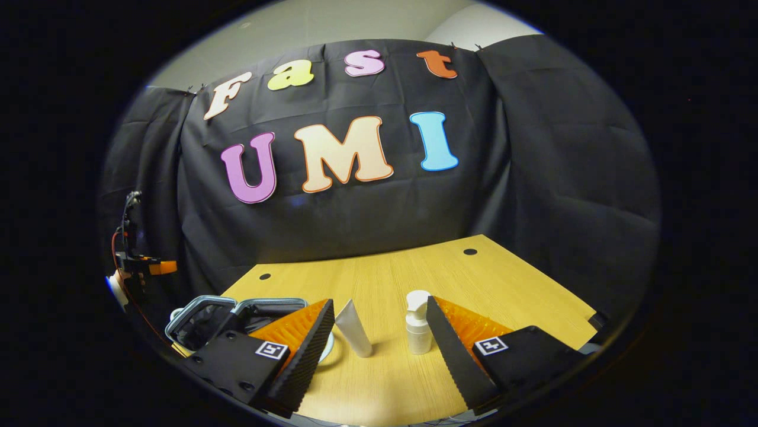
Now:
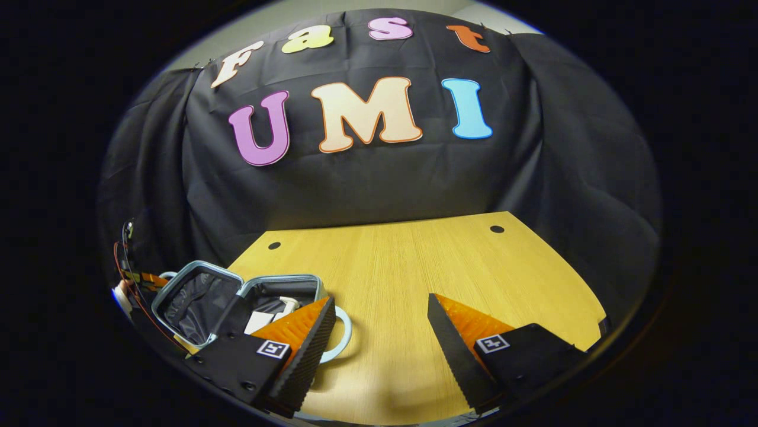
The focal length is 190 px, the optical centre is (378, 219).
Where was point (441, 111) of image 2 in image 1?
[410, 147]
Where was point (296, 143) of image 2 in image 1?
[282, 183]
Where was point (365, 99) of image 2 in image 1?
[341, 141]
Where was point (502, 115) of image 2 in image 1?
[468, 143]
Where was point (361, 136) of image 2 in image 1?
[339, 177]
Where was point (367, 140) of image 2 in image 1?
[344, 180]
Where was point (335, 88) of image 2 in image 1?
[315, 130]
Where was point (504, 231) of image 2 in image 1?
[478, 253]
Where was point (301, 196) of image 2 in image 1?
[287, 231]
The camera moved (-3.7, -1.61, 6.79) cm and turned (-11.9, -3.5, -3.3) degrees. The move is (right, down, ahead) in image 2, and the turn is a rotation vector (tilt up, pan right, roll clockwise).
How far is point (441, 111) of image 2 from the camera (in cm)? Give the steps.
In image 1: (410, 147)
Lens distortion: too large to triangulate
Depth by eye ≈ 55.4 cm
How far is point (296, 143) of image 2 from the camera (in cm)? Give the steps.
In image 1: (282, 183)
Lens distortion: too large to triangulate
Depth by eye ≈ 59.2 cm
